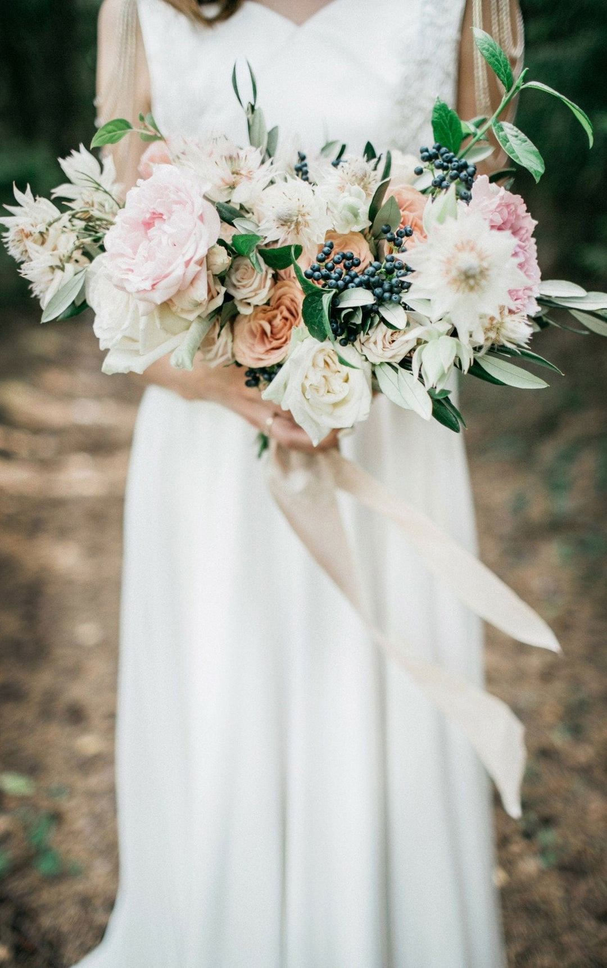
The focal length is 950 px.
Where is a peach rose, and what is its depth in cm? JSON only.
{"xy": [268, 327], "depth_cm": 81.4}
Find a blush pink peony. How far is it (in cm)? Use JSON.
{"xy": [161, 236], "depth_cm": 74.6}
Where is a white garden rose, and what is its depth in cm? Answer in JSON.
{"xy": [128, 325], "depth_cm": 78.6}
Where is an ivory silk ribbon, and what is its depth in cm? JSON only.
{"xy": [446, 563], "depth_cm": 96.8}
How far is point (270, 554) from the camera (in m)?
1.097
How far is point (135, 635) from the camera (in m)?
1.135
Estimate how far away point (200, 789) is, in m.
1.079
